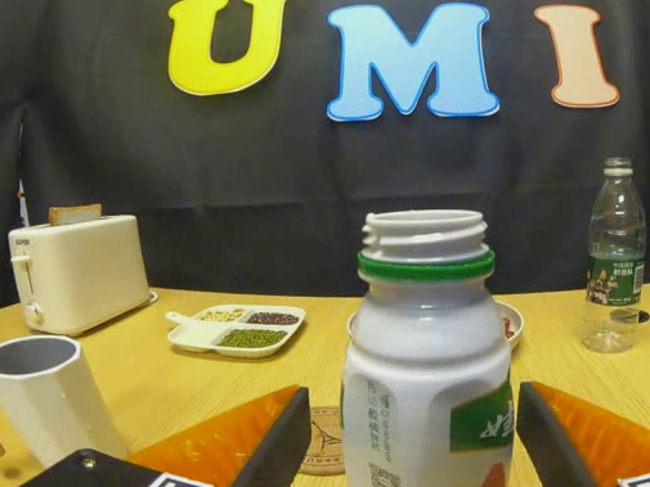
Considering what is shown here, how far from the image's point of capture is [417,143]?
80.4 cm

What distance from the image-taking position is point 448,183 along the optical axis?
80.1 cm

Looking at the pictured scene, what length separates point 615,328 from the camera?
0.360 m

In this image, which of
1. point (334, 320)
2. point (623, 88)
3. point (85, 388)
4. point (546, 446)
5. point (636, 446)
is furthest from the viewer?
point (623, 88)

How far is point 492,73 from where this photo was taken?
0.750 meters

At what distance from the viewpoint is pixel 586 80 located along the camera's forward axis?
0.703m

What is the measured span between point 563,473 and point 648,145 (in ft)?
3.027

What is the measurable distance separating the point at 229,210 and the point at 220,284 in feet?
0.637

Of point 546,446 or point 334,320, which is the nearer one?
point 546,446

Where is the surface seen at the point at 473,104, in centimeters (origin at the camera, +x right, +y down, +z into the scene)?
(28.8, -32.3, 76.7)

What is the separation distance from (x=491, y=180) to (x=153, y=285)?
0.833 meters

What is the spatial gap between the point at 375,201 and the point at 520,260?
329 millimetres

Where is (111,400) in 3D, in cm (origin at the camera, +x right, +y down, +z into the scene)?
(-22.0, 17.4, 35.2)

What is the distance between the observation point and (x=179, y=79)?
35.81 inches

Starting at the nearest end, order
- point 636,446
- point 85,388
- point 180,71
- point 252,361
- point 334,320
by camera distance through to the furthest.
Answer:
point 636,446 < point 85,388 < point 252,361 < point 334,320 < point 180,71

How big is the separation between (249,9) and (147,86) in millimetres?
331

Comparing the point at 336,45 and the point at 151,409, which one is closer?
the point at 151,409

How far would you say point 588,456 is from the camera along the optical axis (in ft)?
0.269

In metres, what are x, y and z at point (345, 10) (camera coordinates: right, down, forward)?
(0.017, -0.584, 0.799)

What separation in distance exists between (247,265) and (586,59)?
0.909 metres

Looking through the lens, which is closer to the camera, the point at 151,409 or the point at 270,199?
the point at 151,409

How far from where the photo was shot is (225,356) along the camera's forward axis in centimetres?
46.0

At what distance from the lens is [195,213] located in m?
0.941
